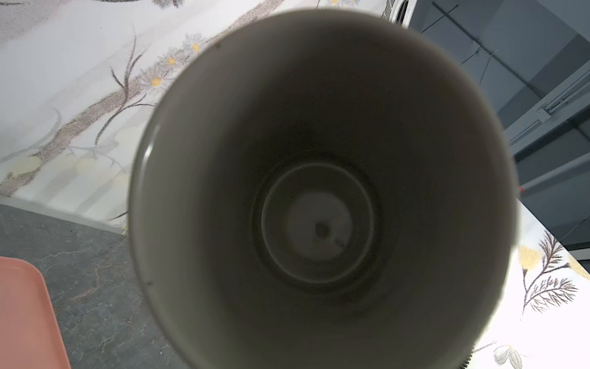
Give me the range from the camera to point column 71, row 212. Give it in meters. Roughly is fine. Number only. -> 0.63
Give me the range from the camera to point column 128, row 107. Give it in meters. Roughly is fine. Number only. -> 0.55
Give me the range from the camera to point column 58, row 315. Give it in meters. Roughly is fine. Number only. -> 0.42
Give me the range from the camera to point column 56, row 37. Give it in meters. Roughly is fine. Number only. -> 0.40
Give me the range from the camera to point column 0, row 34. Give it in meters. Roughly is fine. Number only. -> 0.36
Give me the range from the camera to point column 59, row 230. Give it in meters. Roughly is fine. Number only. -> 0.54
